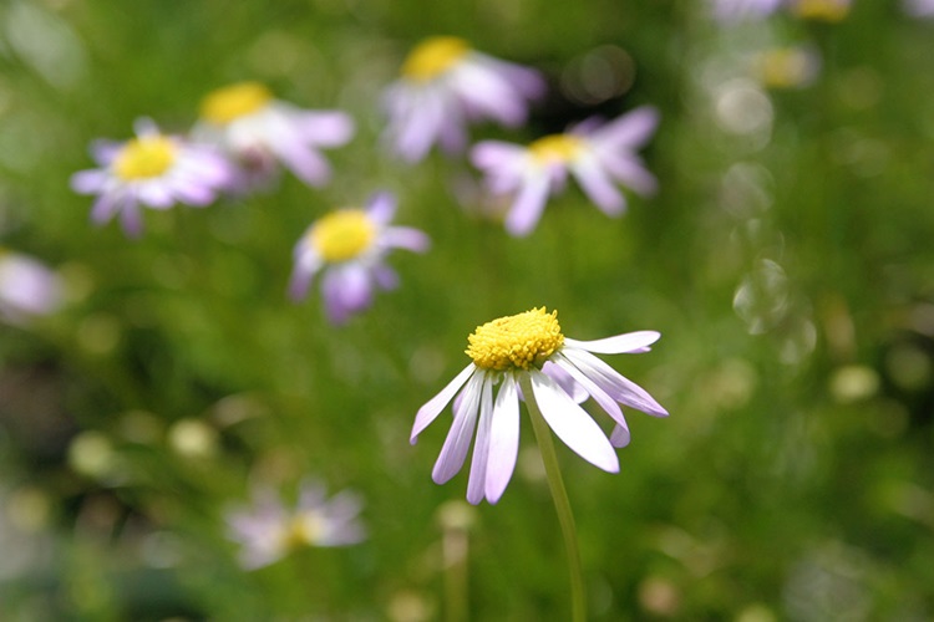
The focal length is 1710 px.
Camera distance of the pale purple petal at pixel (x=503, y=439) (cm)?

17.1

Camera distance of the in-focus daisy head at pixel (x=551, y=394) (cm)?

17.7

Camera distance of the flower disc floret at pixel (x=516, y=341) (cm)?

17.7

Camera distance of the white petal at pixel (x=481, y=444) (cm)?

17.3

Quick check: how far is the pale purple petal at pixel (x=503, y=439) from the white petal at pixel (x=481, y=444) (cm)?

0.3

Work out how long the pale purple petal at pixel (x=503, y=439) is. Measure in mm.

13

